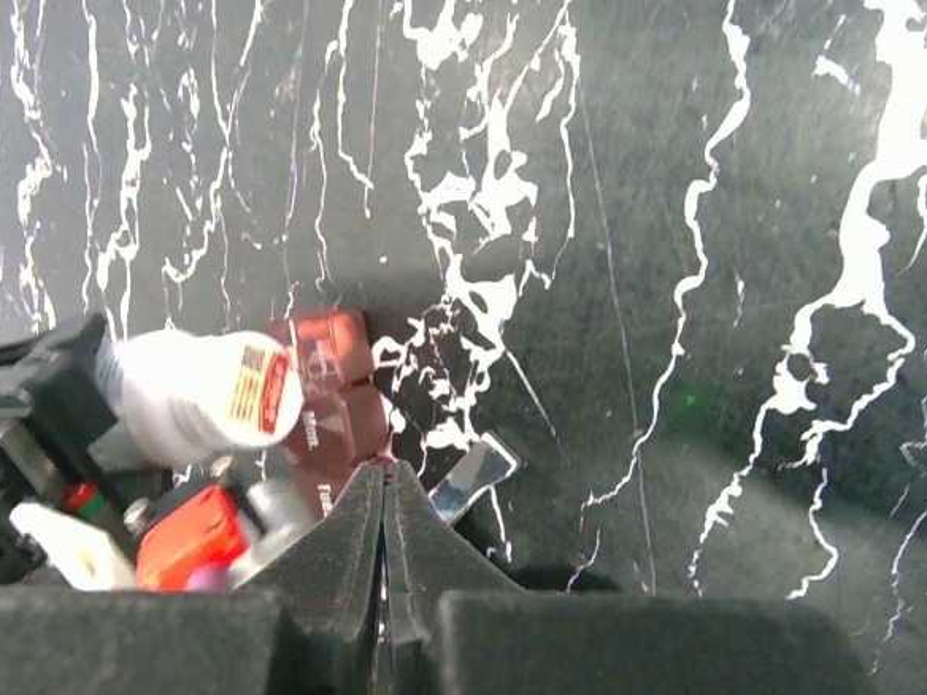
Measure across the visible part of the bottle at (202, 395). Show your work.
Real size: about 4.3 cm
Endpoints: (189, 335), (215, 455)
Size in the image = sqrt((215 - 189)^2 + (455 - 335)^2) = 123 px
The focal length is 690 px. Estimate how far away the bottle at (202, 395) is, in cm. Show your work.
Distance = focal length * real size / size in the image = 690 * 4.3 / 123 = 24.1 cm
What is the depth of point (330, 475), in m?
0.256
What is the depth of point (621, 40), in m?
0.177
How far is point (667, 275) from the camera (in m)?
0.182
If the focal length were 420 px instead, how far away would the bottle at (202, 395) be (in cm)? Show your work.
Distance = focal length * real size / size in the image = 420 * 4.3 / 123 = 14.7 cm
